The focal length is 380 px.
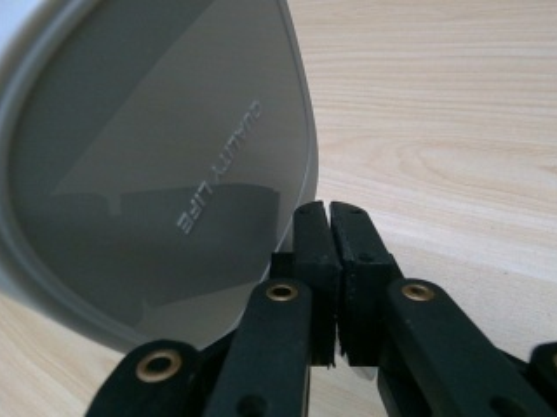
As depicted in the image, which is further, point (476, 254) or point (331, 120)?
point (331, 120)

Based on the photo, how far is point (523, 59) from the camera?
259 mm

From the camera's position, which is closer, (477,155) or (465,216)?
(465,216)

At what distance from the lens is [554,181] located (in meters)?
0.20

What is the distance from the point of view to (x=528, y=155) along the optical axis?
8.42 inches

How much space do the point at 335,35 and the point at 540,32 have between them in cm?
16.8

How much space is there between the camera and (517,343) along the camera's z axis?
16.1cm

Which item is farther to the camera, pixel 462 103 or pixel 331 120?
pixel 331 120

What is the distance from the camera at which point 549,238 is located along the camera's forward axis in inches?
7.18

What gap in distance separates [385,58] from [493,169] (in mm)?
144

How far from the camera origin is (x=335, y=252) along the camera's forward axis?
0.272 ft

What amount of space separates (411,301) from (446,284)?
137 millimetres

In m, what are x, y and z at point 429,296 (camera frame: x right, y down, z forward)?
(0.028, 0.016, 0.068)

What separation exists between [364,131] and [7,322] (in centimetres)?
28.8

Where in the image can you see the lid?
[141, 146]

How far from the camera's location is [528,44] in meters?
0.27

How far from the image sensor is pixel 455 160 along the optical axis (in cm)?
22.9

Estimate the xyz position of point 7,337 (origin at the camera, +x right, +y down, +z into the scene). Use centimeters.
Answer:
(-18.5, 8.9, 26.5)
